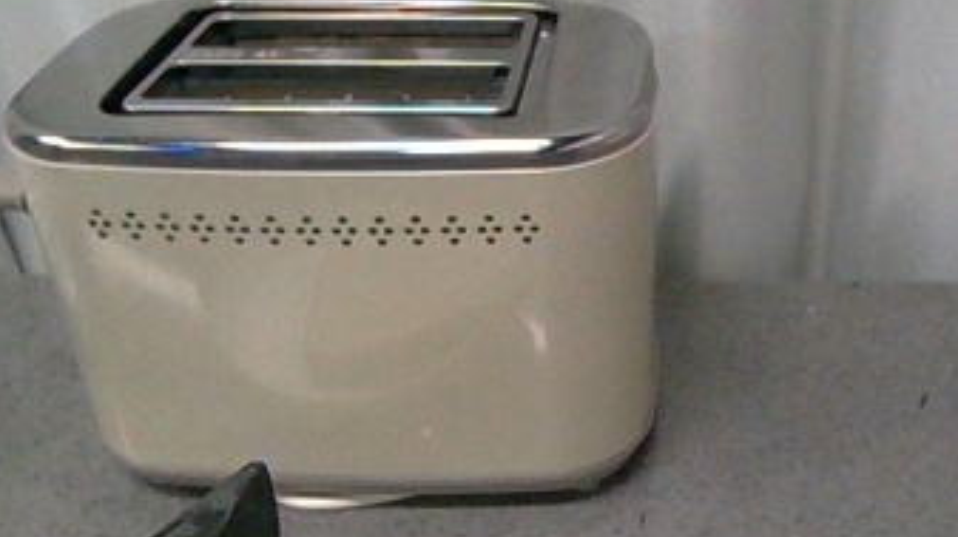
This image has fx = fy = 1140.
The breadth of the toaster is about 23.4 cm.
